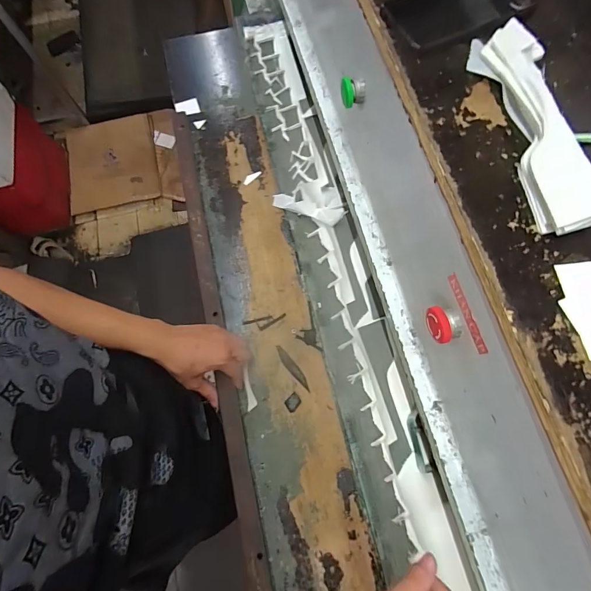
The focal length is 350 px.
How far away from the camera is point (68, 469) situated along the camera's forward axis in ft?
0.905

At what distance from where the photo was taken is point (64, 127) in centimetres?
196.2

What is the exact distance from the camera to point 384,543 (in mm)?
515

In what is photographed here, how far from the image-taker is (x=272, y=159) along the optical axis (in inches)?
26.61

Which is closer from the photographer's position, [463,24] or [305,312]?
[463,24]

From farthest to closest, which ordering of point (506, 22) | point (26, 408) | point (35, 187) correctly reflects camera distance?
point (35, 187), point (506, 22), point (26, 408)

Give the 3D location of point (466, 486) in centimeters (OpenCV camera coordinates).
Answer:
(20.5, 22.8, 44.5)

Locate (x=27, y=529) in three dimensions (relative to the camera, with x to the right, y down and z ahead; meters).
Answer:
(-0.171, 0.148, 0.230)

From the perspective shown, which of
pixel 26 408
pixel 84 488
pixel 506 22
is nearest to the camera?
pixel 26 408

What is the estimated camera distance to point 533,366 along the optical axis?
27.0 centimetres

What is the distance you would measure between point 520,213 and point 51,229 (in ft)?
7.095

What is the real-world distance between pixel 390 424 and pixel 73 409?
1.395 ft

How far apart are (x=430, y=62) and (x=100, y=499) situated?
0.510 metres

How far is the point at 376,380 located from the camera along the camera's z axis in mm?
563

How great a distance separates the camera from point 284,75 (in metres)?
0.727

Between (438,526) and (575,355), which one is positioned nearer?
(575,355)

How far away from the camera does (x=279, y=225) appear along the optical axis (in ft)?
2.102

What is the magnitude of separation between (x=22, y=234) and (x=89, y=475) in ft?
6.435

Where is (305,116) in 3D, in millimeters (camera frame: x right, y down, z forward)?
(21, -369, 691)

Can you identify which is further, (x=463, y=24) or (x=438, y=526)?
(x=438, y=526)

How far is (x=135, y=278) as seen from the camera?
5.929 ft

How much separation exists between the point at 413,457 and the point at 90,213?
1954 mm

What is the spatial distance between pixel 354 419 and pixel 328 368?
3.25 inches
